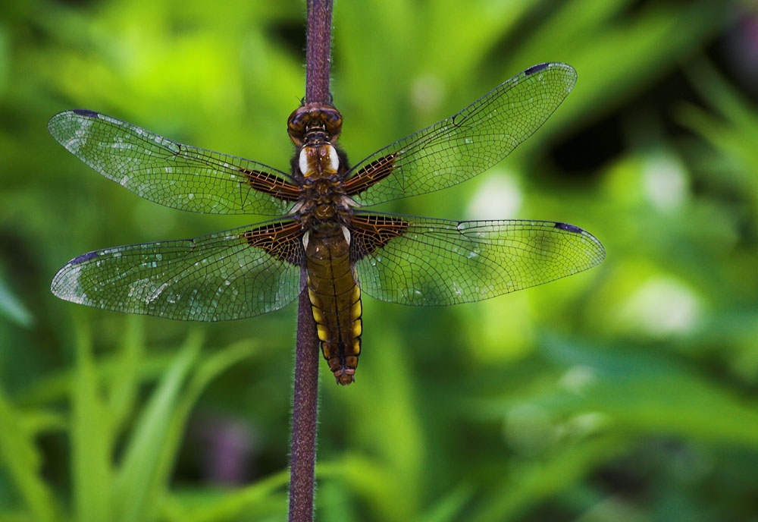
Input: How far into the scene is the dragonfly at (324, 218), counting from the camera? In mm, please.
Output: 154
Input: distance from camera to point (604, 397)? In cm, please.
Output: 20.7
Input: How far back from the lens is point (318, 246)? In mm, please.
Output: 154
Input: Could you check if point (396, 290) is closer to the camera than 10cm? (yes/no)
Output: No.
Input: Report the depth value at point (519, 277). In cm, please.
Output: 16.7
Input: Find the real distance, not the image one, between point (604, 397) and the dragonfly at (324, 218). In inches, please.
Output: 3.0
